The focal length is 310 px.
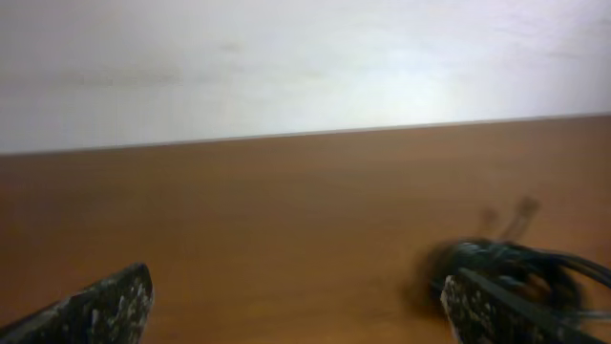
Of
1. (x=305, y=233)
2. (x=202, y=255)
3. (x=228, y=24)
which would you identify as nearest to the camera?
(x=202, y=255)

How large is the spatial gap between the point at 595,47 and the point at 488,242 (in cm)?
56.5

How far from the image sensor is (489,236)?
1.181 ft

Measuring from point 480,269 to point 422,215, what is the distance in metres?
0.102

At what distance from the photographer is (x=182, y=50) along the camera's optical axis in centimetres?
53.1

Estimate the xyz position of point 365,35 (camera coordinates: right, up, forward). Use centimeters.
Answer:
(10.5, 24.5, 55.4)

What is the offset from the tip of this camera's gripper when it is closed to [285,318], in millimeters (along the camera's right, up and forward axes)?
(-17, -96, 180)

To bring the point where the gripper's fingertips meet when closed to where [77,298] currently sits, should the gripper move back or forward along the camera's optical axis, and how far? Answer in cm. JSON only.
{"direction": "back", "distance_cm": 2.9}

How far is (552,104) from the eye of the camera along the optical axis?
66.7cm

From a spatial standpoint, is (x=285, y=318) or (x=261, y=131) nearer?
(x=285, y=318)

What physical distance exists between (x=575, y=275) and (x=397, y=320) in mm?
194

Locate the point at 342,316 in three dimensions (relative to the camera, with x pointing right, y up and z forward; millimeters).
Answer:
(32, -128, 276)

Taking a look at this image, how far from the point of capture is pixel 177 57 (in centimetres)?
53.6

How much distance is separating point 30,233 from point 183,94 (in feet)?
1.021

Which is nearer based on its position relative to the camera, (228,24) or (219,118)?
(228,24)

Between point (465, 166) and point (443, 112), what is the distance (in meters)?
0.187

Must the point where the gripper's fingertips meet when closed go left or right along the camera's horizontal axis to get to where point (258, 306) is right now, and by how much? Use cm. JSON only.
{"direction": "left", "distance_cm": 4.4}

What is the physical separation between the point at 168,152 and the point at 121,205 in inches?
6.56

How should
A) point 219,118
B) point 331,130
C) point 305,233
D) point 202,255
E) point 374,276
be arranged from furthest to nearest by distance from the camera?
point 331,130
point 219,118
point 305,233
point 202,255
point 374,276

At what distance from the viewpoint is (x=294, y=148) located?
0.573 meters

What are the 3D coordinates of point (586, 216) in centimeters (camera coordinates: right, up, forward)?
(35.5, -5.5, 38.9)

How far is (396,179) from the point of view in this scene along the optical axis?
47.6cm

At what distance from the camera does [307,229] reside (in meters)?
0.379

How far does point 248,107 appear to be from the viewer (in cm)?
59.4

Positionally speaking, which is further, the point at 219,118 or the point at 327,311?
the point at 219,118

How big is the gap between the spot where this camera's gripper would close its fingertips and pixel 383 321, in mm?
211

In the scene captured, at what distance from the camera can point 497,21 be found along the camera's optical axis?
56.7cm
